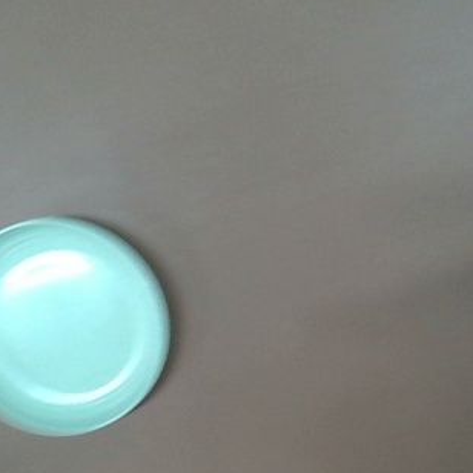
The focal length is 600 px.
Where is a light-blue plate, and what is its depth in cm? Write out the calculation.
Pixel: (56, 323)
Edges: (21, 222), (90, 431)
Span in pixels = sqrt((90 - 21)^2 + (431 - 222)^2) = 220 px
Physical span ≈ 20.1 cm
Distance from the camera = focal length * physical span / span in pixels = 600 * 20.1 / 220 = 54.8 cm
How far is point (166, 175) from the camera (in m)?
0.53
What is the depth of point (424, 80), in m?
0.51
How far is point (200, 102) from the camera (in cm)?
51.8
